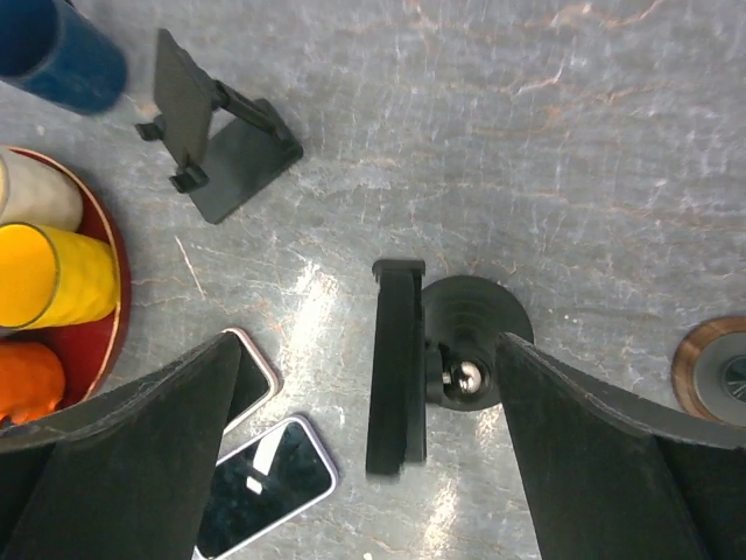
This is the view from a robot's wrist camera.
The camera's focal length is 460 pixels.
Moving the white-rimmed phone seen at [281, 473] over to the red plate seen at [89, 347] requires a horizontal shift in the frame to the left.
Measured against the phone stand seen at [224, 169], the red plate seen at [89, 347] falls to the left in the image.
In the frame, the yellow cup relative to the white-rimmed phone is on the left.
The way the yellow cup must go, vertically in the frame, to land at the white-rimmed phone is down.
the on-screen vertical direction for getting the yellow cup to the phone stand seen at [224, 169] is up
